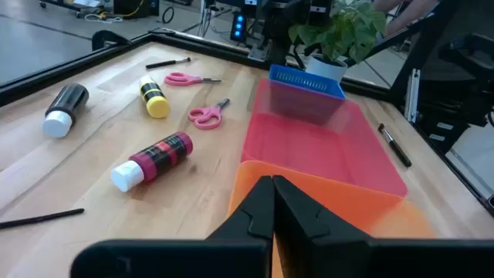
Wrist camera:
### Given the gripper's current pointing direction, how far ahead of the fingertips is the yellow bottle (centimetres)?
28.8 centimetres

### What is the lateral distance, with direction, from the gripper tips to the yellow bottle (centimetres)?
left: 15.9 centimetres

